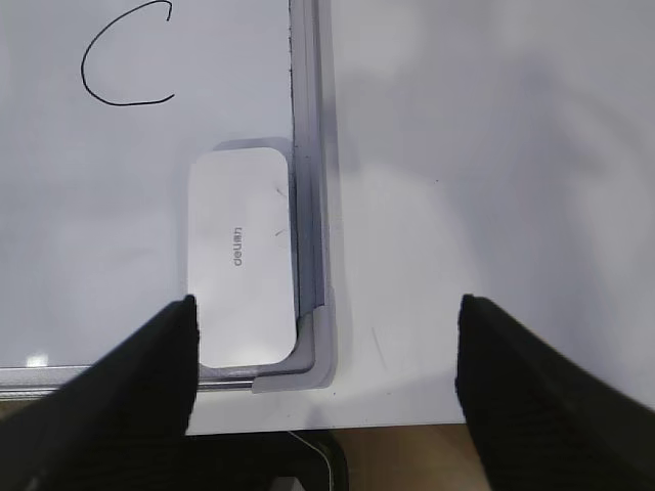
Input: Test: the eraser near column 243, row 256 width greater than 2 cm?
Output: Yes.
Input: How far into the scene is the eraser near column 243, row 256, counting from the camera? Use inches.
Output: Close to 11.6 in.
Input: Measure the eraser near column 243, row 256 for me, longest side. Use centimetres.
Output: About 13.3 cm.
